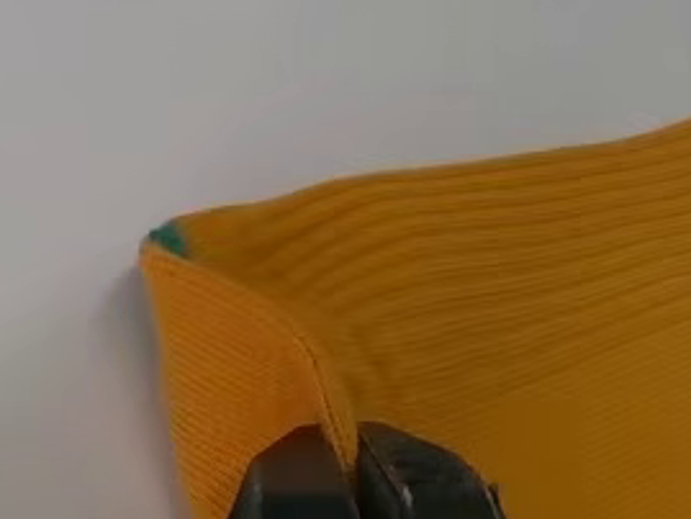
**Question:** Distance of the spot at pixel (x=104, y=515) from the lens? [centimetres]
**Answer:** 10.7cm

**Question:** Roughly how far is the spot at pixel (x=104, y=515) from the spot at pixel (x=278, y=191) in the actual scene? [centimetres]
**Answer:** 5.0cm

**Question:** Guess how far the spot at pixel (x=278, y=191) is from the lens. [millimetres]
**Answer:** 135mm

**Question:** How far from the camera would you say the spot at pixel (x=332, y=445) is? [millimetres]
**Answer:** 90mm

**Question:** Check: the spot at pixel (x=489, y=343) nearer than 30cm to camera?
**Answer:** Yes

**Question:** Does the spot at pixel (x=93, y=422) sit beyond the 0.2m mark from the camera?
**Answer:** No

